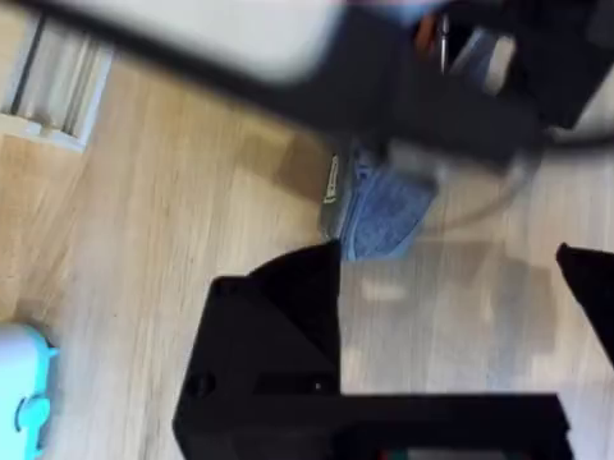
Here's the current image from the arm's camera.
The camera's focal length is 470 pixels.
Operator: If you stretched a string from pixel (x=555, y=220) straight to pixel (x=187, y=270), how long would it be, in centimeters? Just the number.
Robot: 30.9
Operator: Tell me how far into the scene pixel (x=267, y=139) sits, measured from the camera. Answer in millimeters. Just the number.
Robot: 412
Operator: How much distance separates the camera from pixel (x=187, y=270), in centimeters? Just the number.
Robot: 41.2
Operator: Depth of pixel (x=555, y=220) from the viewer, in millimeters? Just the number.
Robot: 357
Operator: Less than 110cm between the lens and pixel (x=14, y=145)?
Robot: Yep.
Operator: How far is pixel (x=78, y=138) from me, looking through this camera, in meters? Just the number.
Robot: 0.435
